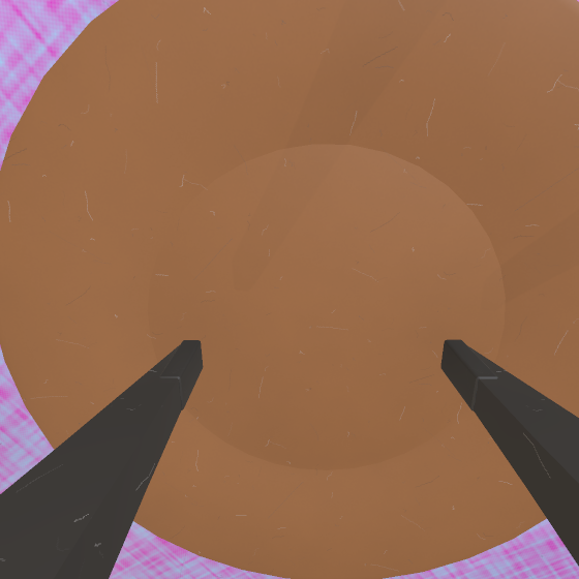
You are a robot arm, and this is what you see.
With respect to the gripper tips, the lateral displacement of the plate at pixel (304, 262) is 0.007 m left.
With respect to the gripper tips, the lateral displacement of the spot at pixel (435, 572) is 0.069 m right.
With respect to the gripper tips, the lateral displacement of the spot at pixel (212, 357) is 0.047 m left.
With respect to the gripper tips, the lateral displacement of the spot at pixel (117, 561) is 0.115 m left.
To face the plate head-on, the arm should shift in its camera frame up.
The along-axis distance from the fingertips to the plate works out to 0.012 m.
